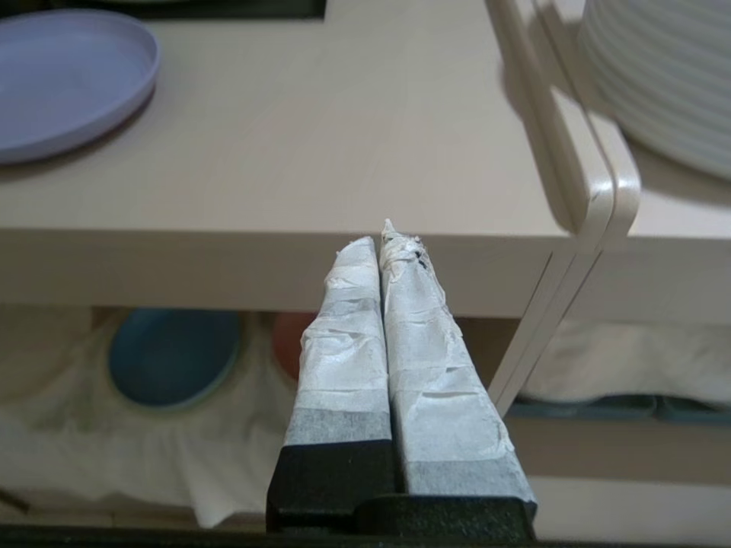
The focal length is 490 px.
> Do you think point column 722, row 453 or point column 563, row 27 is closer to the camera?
It's point column 563, row 27.
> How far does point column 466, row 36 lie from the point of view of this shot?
I'd estimate 41.1 centimetres.
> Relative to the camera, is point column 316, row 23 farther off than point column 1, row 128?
Yes
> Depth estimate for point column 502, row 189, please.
30.0 centimetres.
